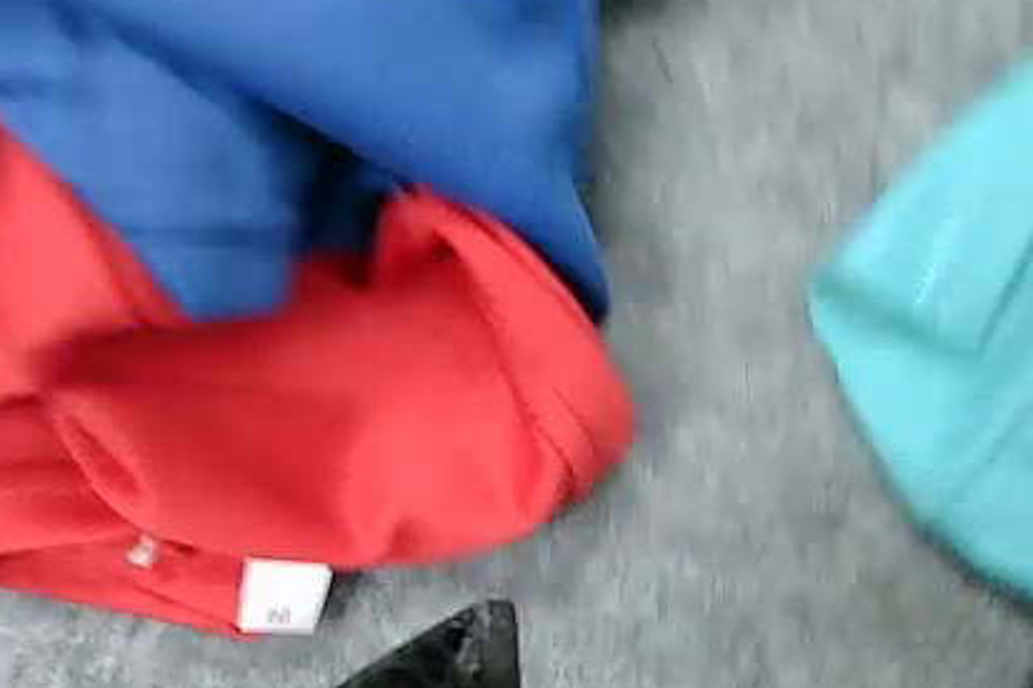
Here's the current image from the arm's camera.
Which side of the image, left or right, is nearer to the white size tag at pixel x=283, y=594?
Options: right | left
left
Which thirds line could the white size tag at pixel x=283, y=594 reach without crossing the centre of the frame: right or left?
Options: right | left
left
